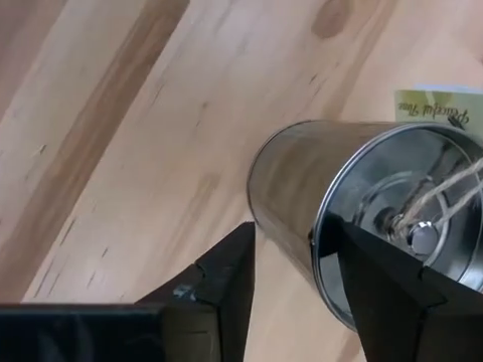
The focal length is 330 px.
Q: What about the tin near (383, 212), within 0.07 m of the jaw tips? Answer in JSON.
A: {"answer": true}
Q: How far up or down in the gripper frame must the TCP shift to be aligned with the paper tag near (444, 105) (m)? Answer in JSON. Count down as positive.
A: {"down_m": -0.040}
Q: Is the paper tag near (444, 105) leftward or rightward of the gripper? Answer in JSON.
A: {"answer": "right"}
